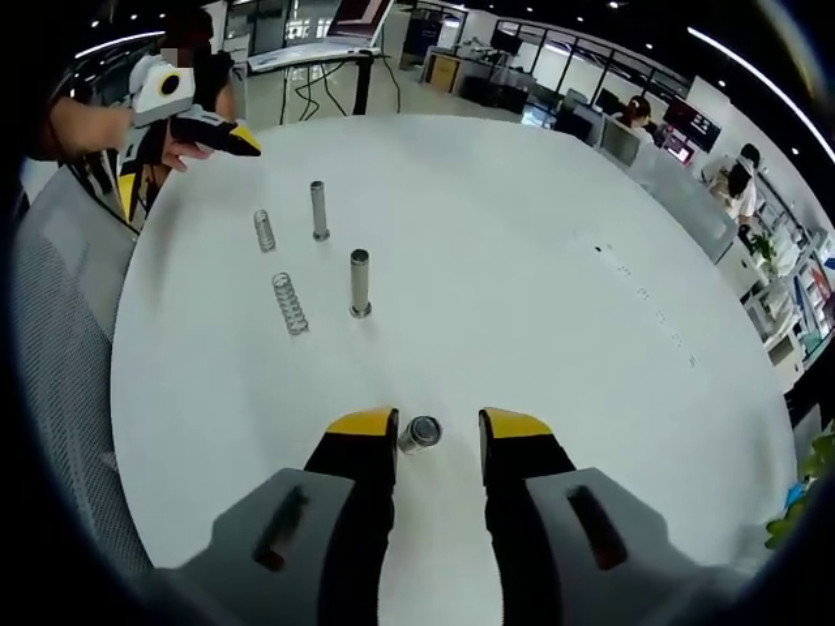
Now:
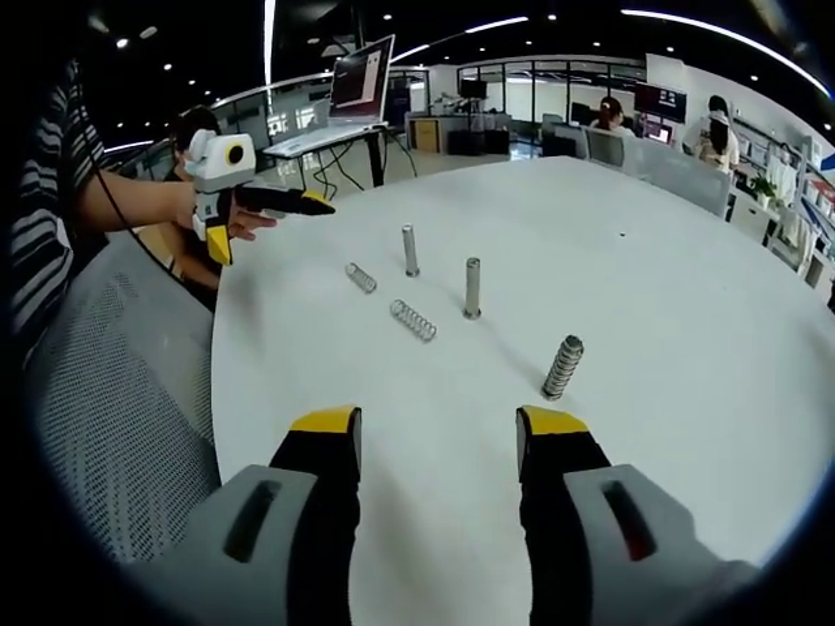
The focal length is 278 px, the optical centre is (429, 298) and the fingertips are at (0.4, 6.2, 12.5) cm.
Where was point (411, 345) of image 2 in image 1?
[280, 334]
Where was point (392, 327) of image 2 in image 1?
[271, 304]
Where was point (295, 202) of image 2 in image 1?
[223, 139]
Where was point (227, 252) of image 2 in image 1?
[129, 202]
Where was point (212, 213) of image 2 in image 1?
[131, 155]
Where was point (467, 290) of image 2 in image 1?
[353, 285]
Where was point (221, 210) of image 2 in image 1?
[143, 150]
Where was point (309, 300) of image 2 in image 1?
[215, 247]
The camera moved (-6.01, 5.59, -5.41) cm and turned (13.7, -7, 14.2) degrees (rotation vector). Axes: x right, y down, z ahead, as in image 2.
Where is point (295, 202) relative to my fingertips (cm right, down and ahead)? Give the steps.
In image 1: (223, 139)
Lens distortion: too large to triangulate
Depth ≈ 26.9 cm
Right of the camera ≈ -14.9 cm
Down from the camera ≈ -10.6 cm
Offset = (right, down, depth) - fingertips = (-14.9, -10.6, 26.9) - (0.4, 6.2, 12.5) = (-15.3, -16.8, 14.4) cm
Would closing now pinch that exact spot? no
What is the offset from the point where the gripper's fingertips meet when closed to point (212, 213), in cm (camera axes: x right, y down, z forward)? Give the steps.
In image 1: (131, 155)
Lens distortion: too large to triangulate
Depth ≈ 19.6 cm
Right of the camera ≈ -20.9 cm
Down from the camera ≈ -8.1 cm
Offset = (right, down, depth) - fingertips = (-20.9, -8.1, 19.6) - (0.4, 6.2, 12.5) = (-21.3, -14.3, 7.1) cm
Would closing now pinch that exact spot? no
